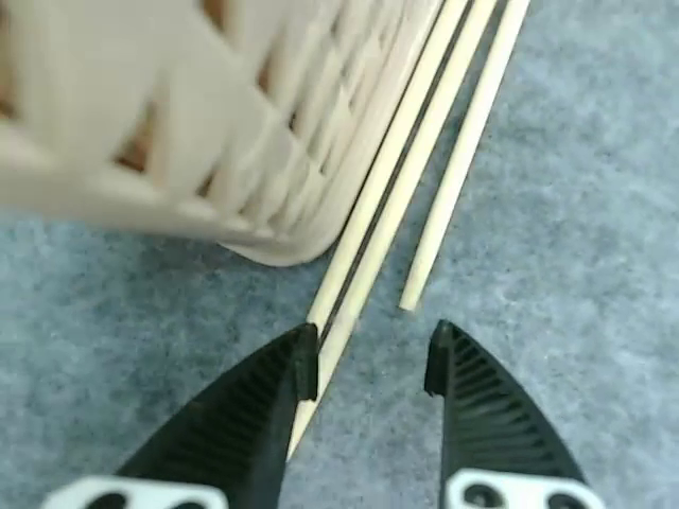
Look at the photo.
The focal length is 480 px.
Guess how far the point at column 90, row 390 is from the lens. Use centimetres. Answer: ~14.7 centimetres
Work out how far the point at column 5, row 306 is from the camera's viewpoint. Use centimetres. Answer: ~14.9 centimetres
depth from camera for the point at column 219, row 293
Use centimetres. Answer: ~14.6 centimetres
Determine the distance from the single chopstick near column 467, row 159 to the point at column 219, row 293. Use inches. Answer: ~3.3 inches
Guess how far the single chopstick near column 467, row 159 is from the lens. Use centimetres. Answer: ~14.0 centimetres
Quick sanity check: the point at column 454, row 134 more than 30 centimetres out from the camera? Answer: No
